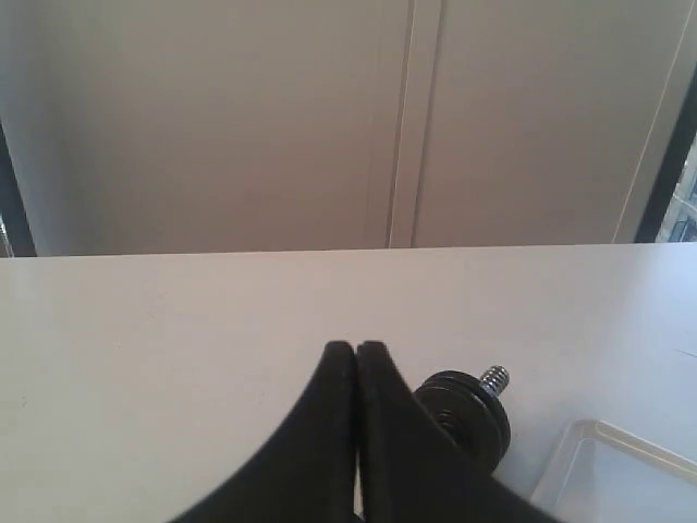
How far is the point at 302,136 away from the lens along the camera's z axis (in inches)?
41.49

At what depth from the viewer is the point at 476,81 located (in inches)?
41.17

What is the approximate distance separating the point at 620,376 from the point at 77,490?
1.890 ft

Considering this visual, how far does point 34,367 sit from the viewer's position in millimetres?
598

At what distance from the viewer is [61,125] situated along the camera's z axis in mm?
991

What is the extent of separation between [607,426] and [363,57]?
729 millimetres

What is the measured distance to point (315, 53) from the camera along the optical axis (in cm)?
98.4

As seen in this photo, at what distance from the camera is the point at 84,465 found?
1.598 feet

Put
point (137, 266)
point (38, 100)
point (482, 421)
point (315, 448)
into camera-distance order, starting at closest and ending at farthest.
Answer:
point (315, 448) < point (482, 421) < point (137, 266) < point (38, 100)

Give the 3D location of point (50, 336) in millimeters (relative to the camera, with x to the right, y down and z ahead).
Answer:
(-354, 118, 647)

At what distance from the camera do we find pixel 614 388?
2.007 ft

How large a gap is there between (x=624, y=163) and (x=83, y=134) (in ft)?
3.639

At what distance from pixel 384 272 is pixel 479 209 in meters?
0.450

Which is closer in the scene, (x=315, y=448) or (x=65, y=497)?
(x=315, y=448)

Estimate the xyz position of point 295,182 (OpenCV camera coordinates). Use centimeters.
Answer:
(-10.5, -11.2, 109.8)

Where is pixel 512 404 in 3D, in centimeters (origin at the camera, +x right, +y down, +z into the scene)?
(17.7, 17.9, 57.7)

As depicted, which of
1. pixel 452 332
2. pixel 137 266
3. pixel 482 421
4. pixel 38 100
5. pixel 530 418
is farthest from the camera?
pixel 38 100

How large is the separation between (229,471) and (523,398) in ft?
1.037

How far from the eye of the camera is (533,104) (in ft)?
3.554

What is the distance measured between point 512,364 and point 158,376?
406mm

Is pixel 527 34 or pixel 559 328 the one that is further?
pixel 527 34

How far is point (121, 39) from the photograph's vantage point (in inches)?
36.70

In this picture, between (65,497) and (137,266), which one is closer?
(65,497)
